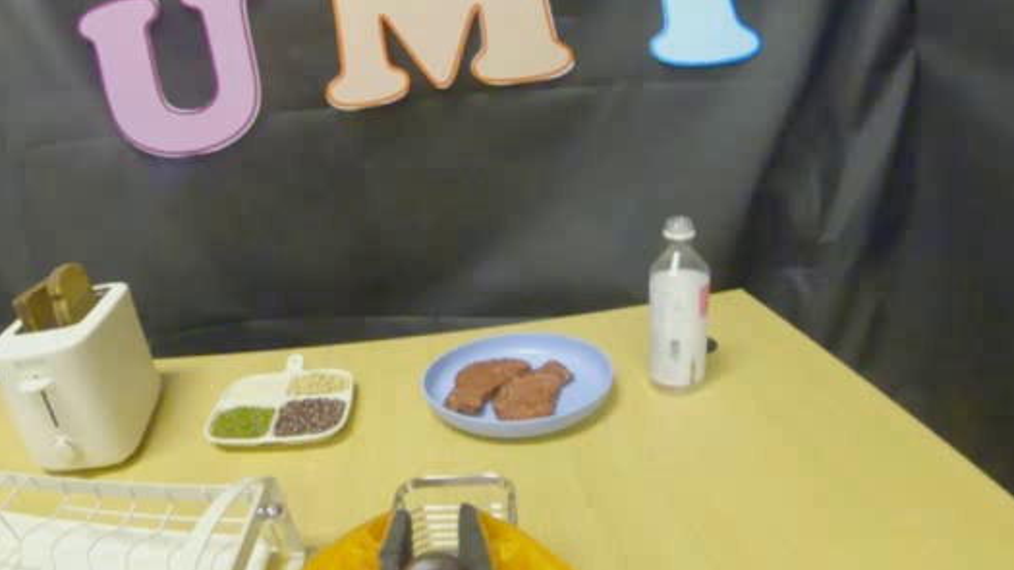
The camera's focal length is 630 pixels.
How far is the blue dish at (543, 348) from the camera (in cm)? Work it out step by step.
Actual size ≈ 20.2 cm
Edges: (423, 393), (610, 378)
Size in the image = √((610 − 423)² + (393 − 378)²) = 188 px
Depth = focal length × actual size / size in the image = 630 × 20.2 / 188 = 67.7 cm
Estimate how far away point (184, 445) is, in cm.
63.2
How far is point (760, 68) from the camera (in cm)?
80.8
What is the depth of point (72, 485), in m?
0.443
